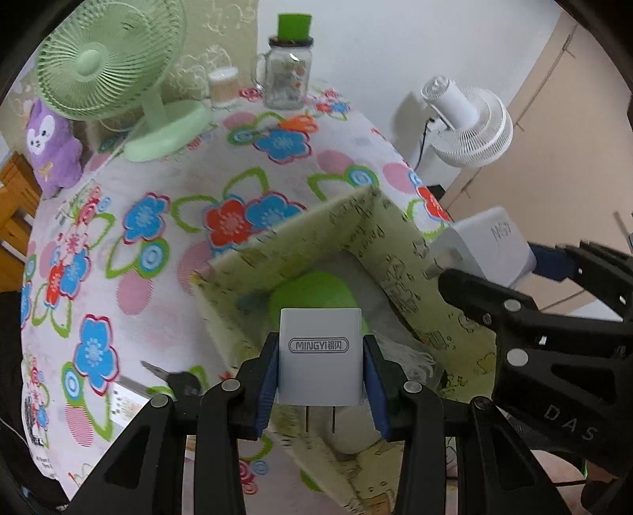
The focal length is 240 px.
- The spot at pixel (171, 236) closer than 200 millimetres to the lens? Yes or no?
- No.
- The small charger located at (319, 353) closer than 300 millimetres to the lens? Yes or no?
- Yes.
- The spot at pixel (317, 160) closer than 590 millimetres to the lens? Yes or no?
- Yes.
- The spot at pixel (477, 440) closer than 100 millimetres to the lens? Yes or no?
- Yes.
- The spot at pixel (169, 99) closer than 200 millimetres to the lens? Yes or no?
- No.
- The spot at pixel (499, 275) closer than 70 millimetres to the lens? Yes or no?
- No.
